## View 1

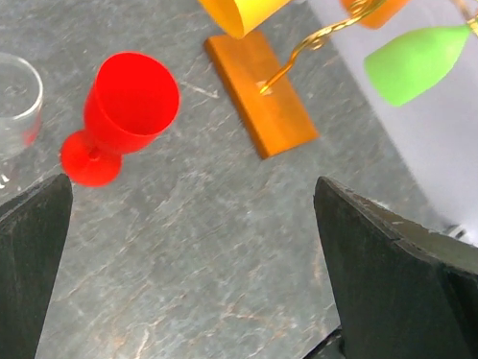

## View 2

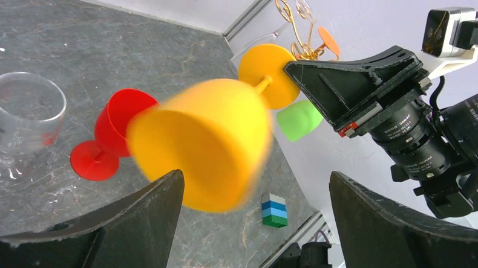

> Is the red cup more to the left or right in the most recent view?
Left
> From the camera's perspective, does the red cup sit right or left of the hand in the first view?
Left
